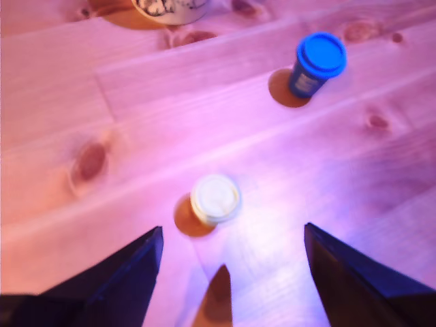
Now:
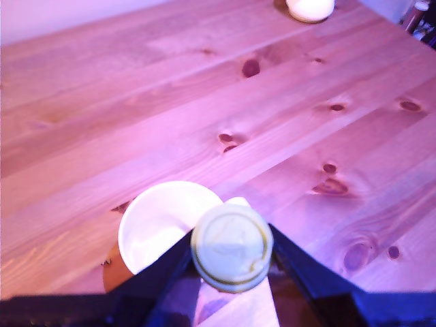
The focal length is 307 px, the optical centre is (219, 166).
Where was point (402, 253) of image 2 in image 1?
[406, 42]
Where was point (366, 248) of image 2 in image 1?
[370, 29]
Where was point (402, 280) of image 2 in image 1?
[400, 62]
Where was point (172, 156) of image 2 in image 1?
out of view
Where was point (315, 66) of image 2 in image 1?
out of view
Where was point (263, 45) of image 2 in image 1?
out of view
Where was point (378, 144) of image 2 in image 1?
out of view
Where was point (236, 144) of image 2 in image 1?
out of view
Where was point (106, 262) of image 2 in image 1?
out of view
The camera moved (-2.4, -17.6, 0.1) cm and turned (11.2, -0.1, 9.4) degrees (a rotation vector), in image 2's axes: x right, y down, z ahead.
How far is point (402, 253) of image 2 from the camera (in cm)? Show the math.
Same point in image 1: (406, 42)
Lens distortion: small
Without the rotation = (406, 42) rotated by (-11.2, 0.1, -9.4) degrees = (378, 81)
Disparity in y = 81 - 253 = -172 px
Pixels from centre = 81 - 166 = -85 px
Depth = (focal length × move down - pixels from centre × move ahead) / disparity = (307 × (-17.6) - (-85) × 0.1) / (-172) = (-5403.2 - (-8.5)) / (-172) = -5394.7 / (-172) = 31.4 cm
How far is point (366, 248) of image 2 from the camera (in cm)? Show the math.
Same point in image 1: (370, 29)
Lens distortion: small
Without the rotation = (370, 29) rotated by (-11.2, 0.1, -9.4) degrees = (342, 75)
Disparity in y = 75 - 248 = -173 px
Pixels from centre = 75 - 166 = -91 px
Depth = (focal length × move down - pixels from centre × move ahead) / disparity = (307 × (-17.6) - (-91) × 0.1) / (-173) = (-5403.2 - (-9.1)) / (-173) = -5394.1 / (-173) = 31.2 cm
